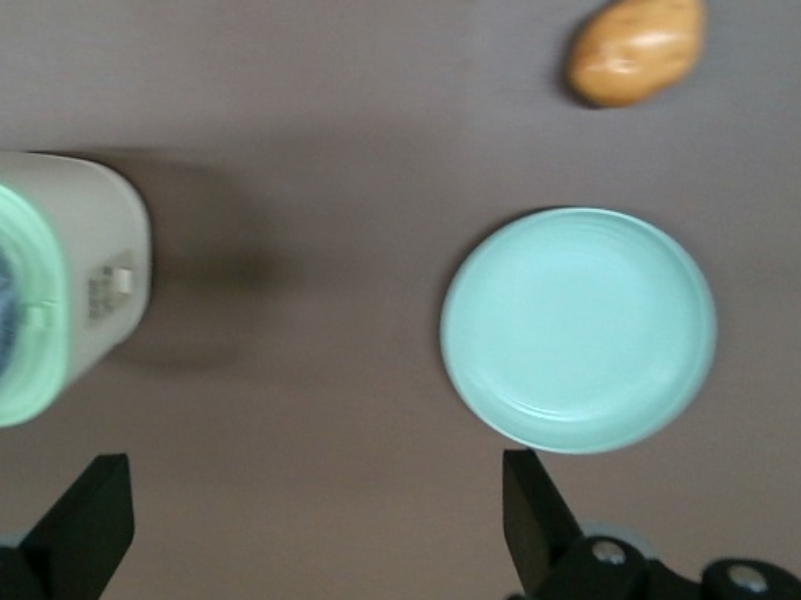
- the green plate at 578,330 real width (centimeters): 20.5
